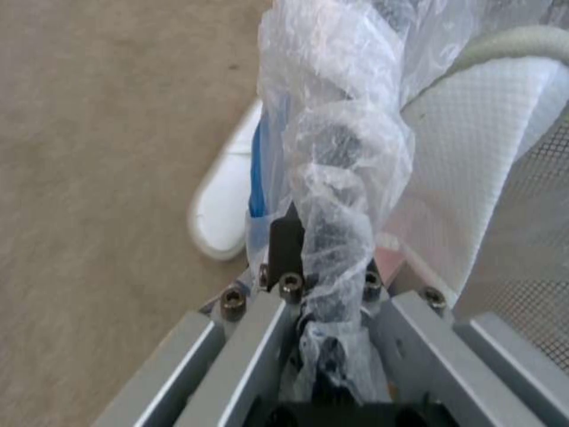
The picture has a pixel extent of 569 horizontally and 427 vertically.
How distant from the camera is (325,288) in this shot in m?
0.100

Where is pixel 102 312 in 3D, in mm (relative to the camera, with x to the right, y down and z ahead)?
(-208, 83, 329)

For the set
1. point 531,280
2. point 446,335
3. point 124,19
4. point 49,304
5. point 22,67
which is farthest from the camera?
point 124,19

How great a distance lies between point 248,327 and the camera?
3.21 inches

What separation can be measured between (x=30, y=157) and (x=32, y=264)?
0.100 meters

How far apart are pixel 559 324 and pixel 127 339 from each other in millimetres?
396

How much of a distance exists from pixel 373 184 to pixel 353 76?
0.030 m

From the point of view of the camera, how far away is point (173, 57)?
42.9 cm

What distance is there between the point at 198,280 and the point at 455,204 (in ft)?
0.956

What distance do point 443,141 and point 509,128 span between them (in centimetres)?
3.2

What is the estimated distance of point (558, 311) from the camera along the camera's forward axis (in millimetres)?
200

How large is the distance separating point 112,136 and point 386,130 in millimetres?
383

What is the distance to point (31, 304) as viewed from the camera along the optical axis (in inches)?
12.34

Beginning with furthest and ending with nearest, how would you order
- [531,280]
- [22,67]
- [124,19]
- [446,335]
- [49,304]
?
[124,19]
[22,67]
[49,304]
[531,280]
[446,335]

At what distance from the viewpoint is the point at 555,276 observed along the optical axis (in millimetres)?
203

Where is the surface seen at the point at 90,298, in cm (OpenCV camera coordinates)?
(-22.2, 7.1, 32.9)

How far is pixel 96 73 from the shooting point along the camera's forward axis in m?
0.389

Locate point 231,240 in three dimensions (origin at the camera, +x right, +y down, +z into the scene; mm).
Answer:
(-67, 24, 372)

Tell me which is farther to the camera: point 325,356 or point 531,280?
point 531,280

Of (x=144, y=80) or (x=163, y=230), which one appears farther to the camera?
(x=144, y=80)

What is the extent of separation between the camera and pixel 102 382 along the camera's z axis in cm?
31.4

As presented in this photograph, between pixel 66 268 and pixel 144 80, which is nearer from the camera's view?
pixel 66 268

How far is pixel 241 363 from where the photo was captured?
0.071 meters
